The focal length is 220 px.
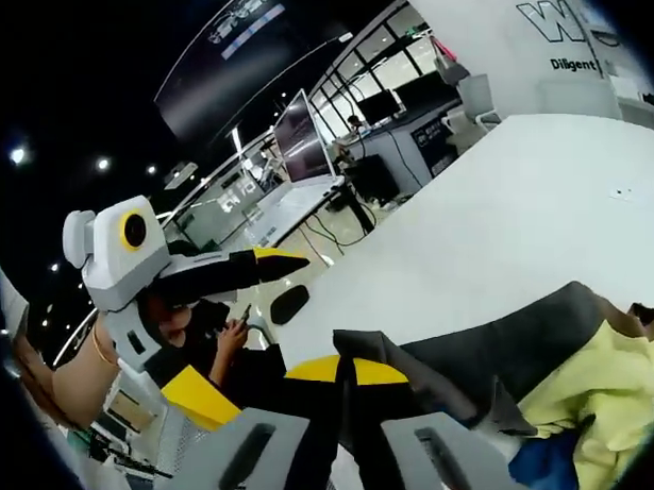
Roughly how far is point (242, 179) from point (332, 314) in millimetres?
5214

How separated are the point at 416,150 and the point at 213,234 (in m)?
4.833

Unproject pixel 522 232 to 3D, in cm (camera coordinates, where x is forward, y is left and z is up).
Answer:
(23.9, -28.7, 2.4)

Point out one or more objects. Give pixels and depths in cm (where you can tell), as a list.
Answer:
- counter (488, 202): 33.7 cm
- garment (541, 351)

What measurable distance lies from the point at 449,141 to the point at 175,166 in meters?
5.030

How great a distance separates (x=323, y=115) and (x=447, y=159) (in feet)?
15.053

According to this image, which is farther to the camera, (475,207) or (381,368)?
(475,207)

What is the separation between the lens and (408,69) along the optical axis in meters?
2.685

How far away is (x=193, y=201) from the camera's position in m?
4.703

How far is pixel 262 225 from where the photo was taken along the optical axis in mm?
666

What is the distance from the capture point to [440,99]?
2.064m

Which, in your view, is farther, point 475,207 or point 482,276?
point 475,207

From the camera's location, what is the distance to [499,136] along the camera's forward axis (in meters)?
0.519

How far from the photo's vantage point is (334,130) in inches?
216.50

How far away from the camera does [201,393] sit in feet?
0.208

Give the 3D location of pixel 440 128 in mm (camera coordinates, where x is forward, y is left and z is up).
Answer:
(1794, -1095, 1178)

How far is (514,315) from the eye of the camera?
0.171 metres

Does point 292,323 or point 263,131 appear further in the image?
point 263,131
